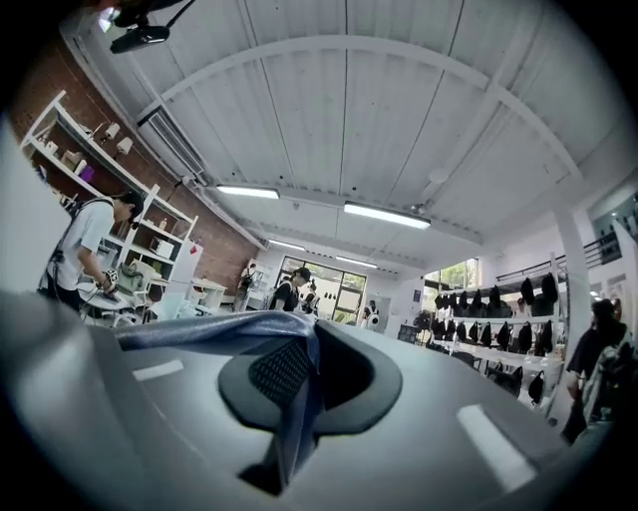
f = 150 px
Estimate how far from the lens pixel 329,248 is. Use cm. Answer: 448.7 cm
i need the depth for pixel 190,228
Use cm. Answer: 253.1 cm
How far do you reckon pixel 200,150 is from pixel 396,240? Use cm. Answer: 446.0 cm
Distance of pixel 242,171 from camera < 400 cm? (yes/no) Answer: yes
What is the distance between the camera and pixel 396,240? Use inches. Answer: 132.6 in
